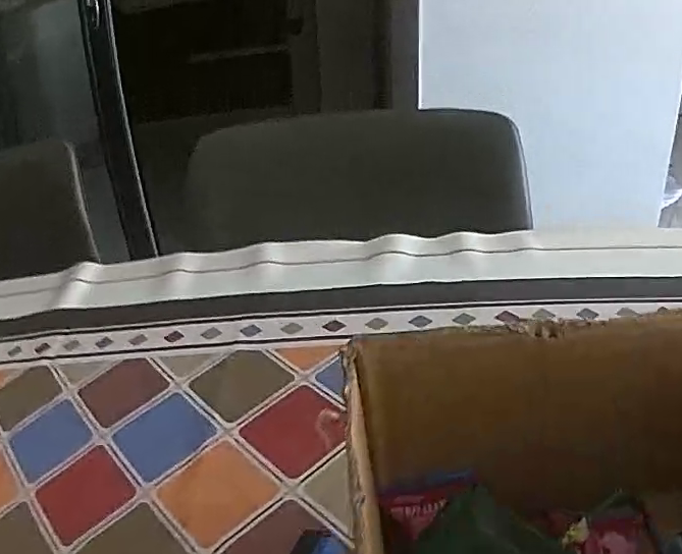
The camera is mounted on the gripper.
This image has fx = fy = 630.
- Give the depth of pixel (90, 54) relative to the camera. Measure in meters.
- 1.376 m
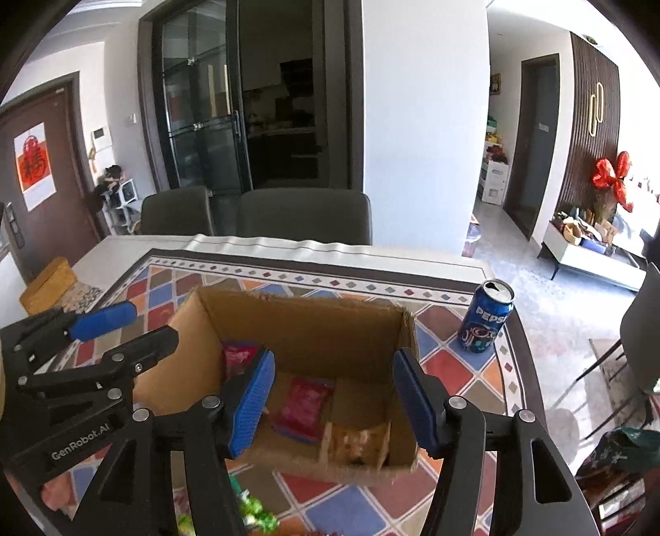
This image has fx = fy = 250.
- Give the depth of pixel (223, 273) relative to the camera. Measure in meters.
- 0.530 m
